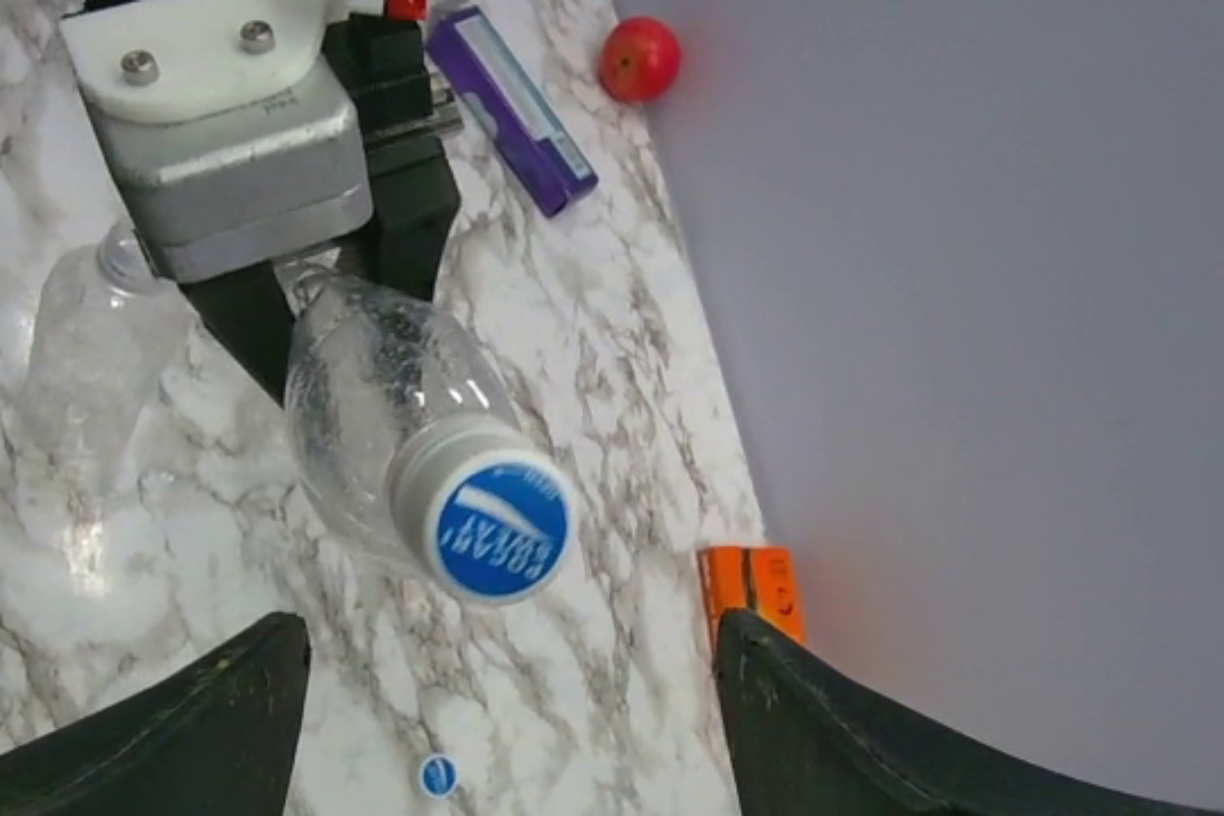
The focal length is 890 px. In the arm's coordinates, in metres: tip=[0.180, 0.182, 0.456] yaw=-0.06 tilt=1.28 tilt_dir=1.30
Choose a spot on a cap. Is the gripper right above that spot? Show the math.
Cap: at (481, 508)
Spot straight below the gripper: (89, 775)
Gap right in the image ≈ -0.006 m (measured in the arm's xy plane; from this camera angle, the point appears right of the landing spot)
Gap up in the image ≈ 0.020 m
Image right, in the arm's axes = (cos(yaw), sin(yaw)) = (cos(-0.06), sin(-0.06)) = (0.998, -0.060)
Image up, in the arm's axes = (-sin(yaw), cos(yaw)) = (0.060, 0.998)
Move = gap right · image right + gap up · image up = -0.006 · (0.998, -0.060) + 0.020 · (0.060, 0.998) = (-0.005, 0.020) m
New position = tip + move = (0.180, 0.182) + (-0.005, 0.020) = (0.175, 0.202) m
Distance to move = √((-0.005)² + 0.020²) = 0.021 m
Lined up (within 0.02 m)? 0.021 ≥ 0.02, so no
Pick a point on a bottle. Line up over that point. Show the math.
Bottle: at (420, 470)
Spot straight below the gripper: (89, 775)
Gap right in the image ≈ -0.014 m (measured in the arm's xy plane; from this camera angle, the point appears right of the landing spot)
Gap up in the image ≈ 0.028 m
Image right, in the arm's axes = (cos(yaw), sin(yaw)) = (cos(-0.06), sin(-0.06)) = (0.998, -0.060)
Image up, in the arm's axes = (-sin(yaw), cos(yaw)) = (0.060, 0.998)
Move = gap right · image right + gap up · image up = -0.014 · (0.998, -0.060) + 0.028 · (0.060, 0.998) = (-0.012, 0.029) m
New position = tip + move = (0.180, 0.182) + (-0.012, 0.029) = (0.168, 0.211) m
Distance to move = √((-0.012)² + 0.029²) = 0.031 m
Lined up to begin with (within 0.02 m)? 0.031 ≥ 0.02, so no
